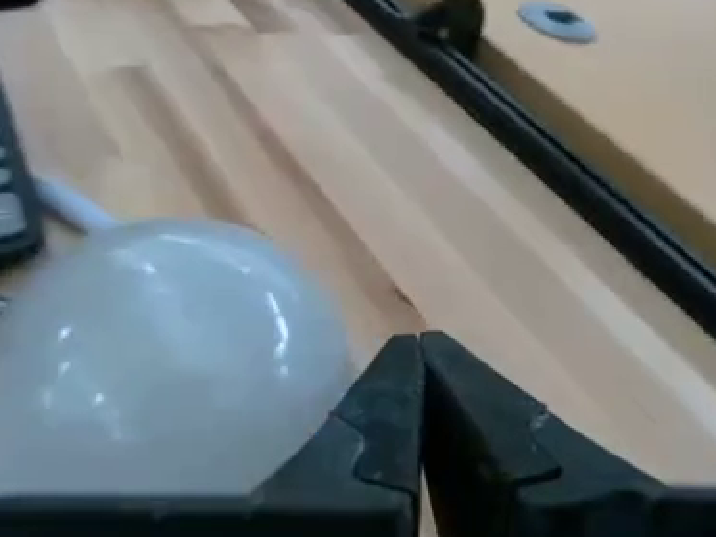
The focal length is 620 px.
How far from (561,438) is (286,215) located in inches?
10.41

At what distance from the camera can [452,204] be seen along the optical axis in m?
0.35

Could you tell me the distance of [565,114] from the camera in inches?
17.89

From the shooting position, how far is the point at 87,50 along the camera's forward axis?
39.0cm

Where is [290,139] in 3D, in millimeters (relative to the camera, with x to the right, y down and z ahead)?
(-39, -76, 367)

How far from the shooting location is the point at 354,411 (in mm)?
75

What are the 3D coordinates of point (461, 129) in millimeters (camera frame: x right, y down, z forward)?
(69, -92, 413)

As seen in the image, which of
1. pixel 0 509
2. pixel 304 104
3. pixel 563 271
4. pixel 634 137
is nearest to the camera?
pixel 0 509

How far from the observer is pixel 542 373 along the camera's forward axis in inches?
11.13

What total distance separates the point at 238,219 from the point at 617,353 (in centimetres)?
19.6

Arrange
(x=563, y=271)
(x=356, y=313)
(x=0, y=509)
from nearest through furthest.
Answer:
(x=0, y=509) < (x=356, y=313) < (x=563, y=271)

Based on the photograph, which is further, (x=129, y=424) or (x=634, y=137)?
(x=634, y=137)

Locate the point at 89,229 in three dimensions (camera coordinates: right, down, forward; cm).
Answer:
(-12.0, -1.8, 28.1)

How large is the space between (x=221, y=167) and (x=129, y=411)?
0.845 ft

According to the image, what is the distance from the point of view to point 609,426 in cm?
27.0

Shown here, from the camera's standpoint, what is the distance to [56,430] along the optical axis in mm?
94

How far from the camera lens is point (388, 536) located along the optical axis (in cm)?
3.5

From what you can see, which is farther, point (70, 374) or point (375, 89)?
point (375, 89)

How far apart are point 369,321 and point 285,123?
0.501ft

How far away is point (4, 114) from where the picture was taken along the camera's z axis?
11.58 inches

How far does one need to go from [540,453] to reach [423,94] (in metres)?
0.40

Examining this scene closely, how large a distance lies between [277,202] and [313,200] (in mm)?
20

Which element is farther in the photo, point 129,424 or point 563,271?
point 563,271
